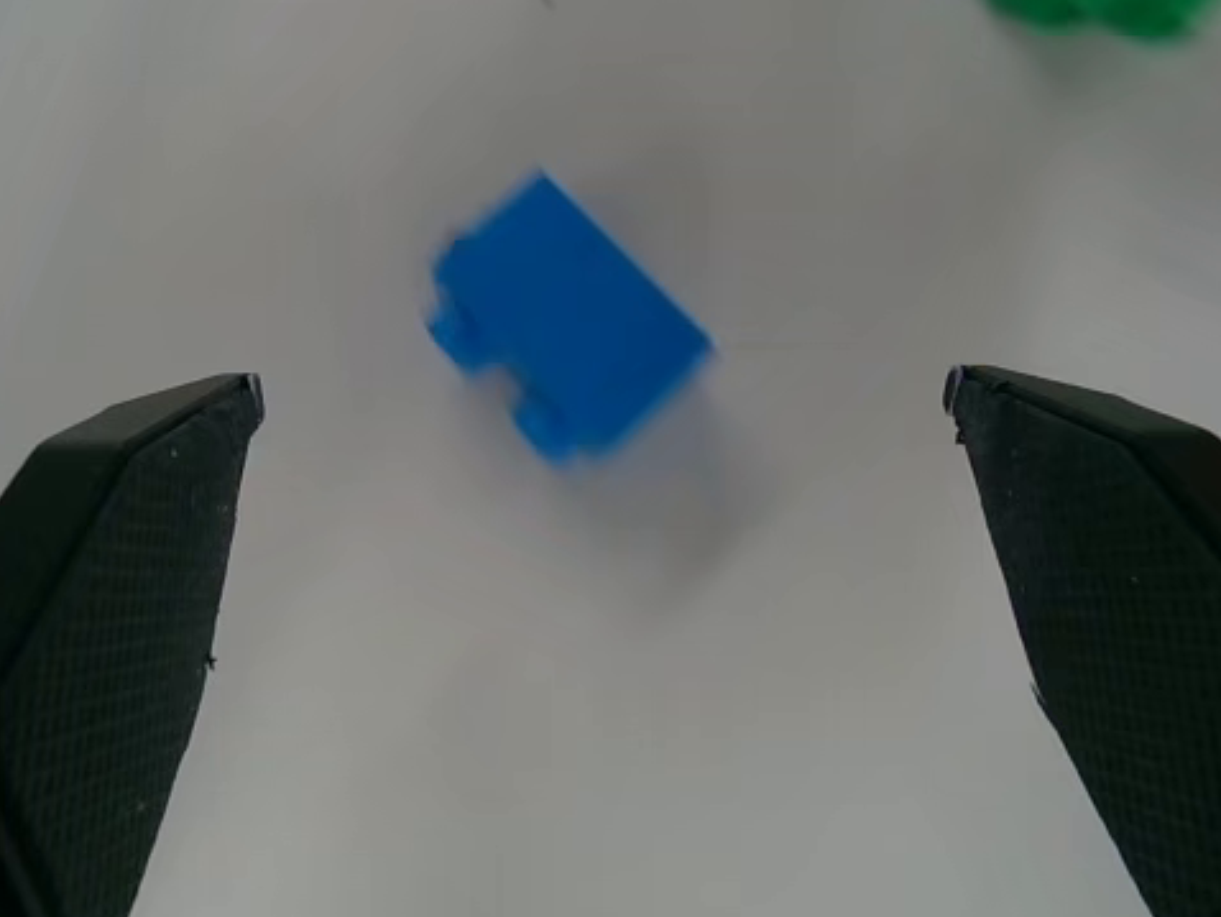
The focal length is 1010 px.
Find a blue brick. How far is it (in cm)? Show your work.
Pixel: (545, 302)
Edge pixels: (468, 232), (644, 417)
Span in the image = √((644 − 468)² + (417 − 232)²) = 255 px
Physical span ≈ 3.1 cm
Depth = focal length × physical span ÷ span in the image = 1010 × 3.1 ÷ 255 = 12.3 cm
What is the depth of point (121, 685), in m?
0.070
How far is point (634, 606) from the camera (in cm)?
12.7
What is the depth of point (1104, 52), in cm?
14.9
